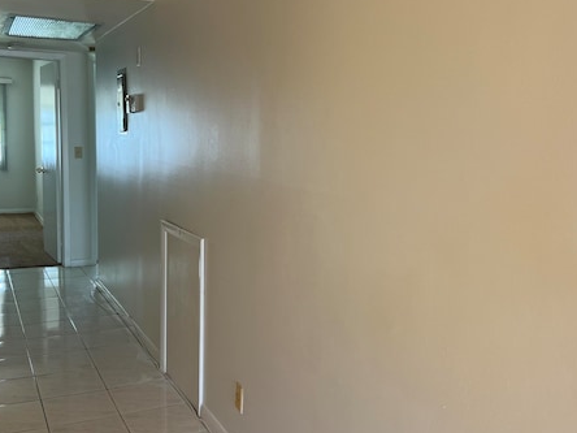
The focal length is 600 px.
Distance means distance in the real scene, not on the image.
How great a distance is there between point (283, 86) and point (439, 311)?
977mm

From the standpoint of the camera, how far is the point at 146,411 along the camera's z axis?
2979 mm

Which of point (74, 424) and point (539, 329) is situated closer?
point (539, 329)

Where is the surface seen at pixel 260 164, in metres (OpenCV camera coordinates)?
(-0.10, -0.19, 2.17)

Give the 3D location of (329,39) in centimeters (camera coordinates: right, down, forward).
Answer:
(12, -51, 173)

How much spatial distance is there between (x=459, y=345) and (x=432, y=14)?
728mm

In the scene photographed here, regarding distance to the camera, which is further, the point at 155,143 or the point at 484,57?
the point at 155,143

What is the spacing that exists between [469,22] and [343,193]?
23.6 inches

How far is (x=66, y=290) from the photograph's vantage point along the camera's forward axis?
5190mm

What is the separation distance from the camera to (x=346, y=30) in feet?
5.41

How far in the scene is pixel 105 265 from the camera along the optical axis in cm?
491

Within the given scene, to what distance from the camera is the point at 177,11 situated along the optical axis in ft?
9.97

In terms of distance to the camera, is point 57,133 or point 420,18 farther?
point 57,133

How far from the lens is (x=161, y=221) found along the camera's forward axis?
332cm

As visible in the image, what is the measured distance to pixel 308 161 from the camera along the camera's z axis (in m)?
1.86

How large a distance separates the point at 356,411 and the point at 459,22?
1049mm

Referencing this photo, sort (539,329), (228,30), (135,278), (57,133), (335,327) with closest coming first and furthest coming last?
(539,329) → (335,327) → (228,30) → (135,278) → (57,133)

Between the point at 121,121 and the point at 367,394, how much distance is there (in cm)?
300

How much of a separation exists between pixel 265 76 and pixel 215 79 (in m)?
0.52

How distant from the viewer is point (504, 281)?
3.89ft

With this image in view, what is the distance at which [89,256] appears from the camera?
20.4 feet

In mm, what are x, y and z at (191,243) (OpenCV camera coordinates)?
(-462, 130, 2852)

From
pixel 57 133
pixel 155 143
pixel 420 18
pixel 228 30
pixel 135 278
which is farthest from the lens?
pixel 57 133
